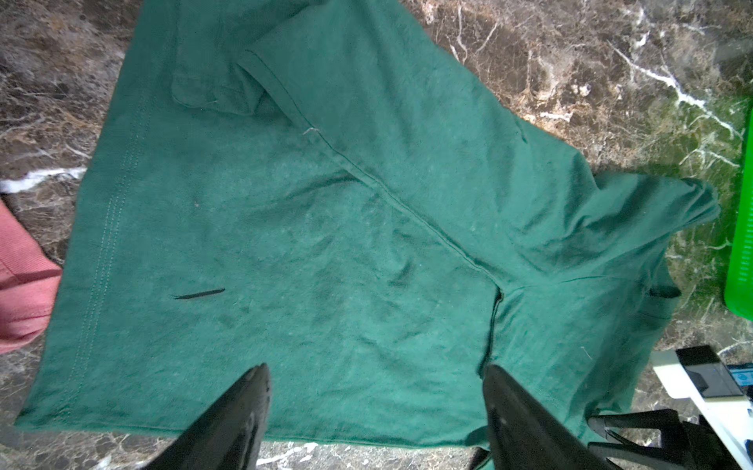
Q1. How far would my fingertips travel in a straight line to get to the cloth at x=414, y=242?
A) 29.8 cm
B) 15.5 cm
A1. B) 15.5 cm

